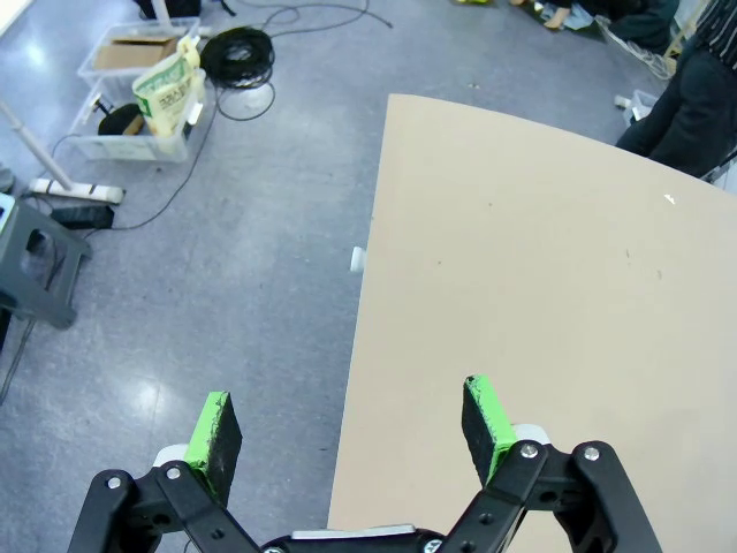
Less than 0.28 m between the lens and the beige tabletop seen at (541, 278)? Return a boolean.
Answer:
false
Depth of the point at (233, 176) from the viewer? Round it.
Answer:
around 1.5 m
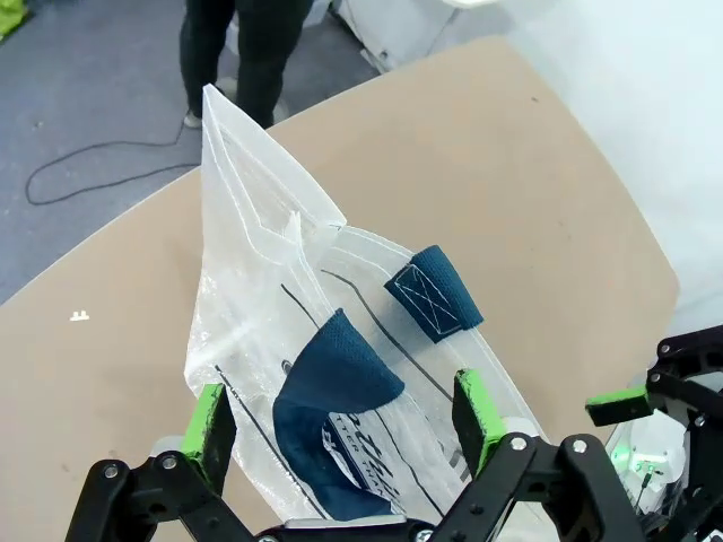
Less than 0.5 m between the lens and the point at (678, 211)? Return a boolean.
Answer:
false
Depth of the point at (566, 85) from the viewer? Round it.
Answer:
around 1.1 m
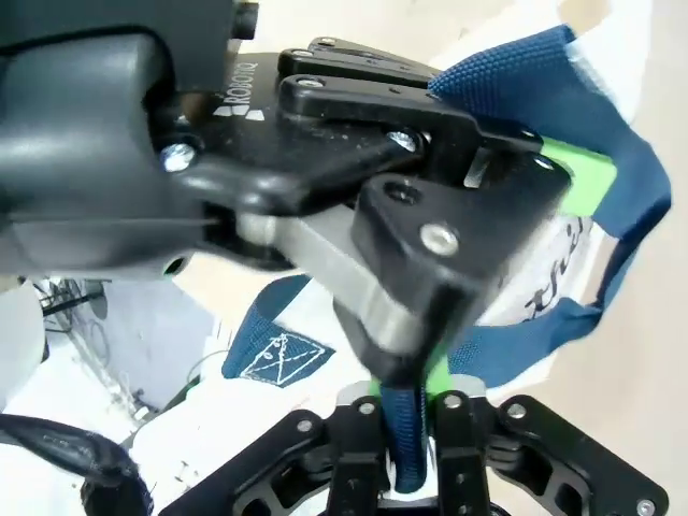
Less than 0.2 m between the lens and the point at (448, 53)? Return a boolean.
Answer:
false
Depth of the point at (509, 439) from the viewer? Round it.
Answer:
around 0.1 m
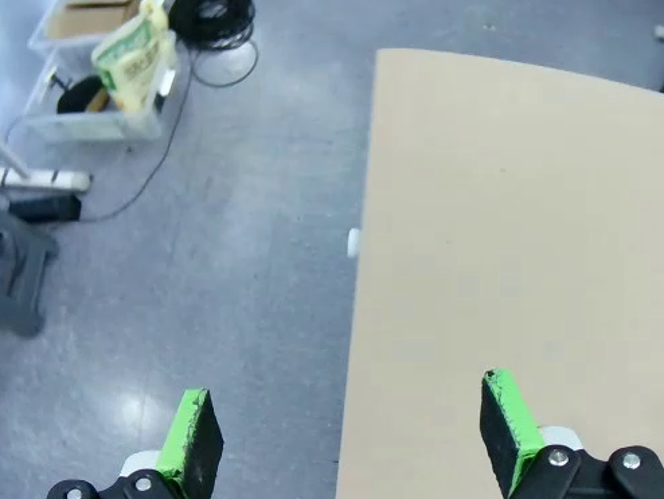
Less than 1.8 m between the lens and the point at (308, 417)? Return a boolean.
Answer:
true
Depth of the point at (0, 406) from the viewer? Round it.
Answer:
around 1.4 m
